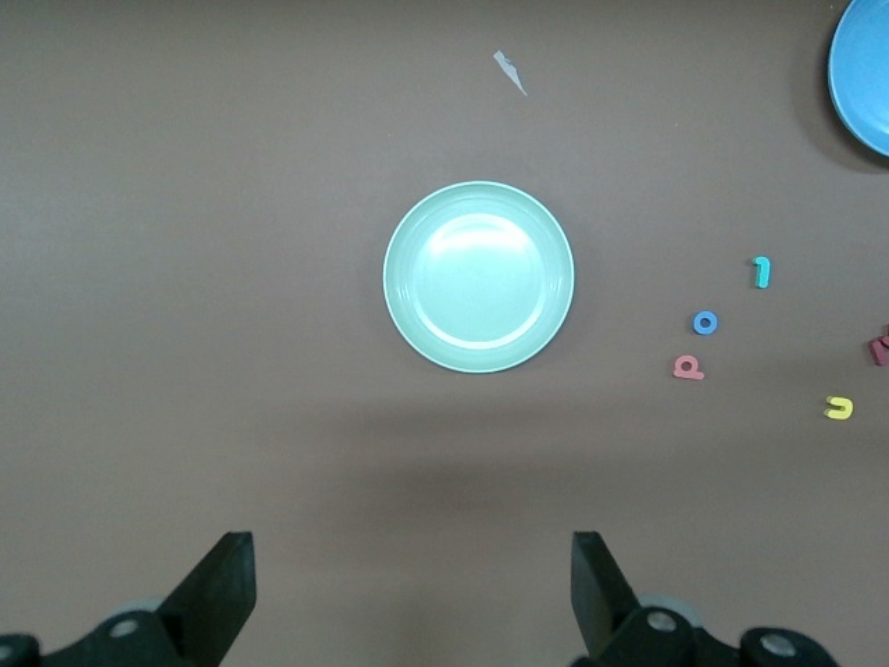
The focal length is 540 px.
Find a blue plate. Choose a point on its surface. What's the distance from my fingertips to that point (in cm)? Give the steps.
Where the fingertips would meet: at (415, 543), depth ≈ 16.4 cm
Blue plate: at (479, 264), depth ≈ 57.2 cm
Forward = object depth - fingertip depth = 57.2 - 16.4 = 40.8 cm
Right of the fingertips ≈ 4.3 cm
Down from the fingertips ≈ -14.2 cm
Total distance = √(forward² + right² + down²) = √(40.8² + 4.3² + (-14.2)²) = 43.4 cm
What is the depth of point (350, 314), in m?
0.59
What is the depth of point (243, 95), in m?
0.57
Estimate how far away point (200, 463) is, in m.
0.62
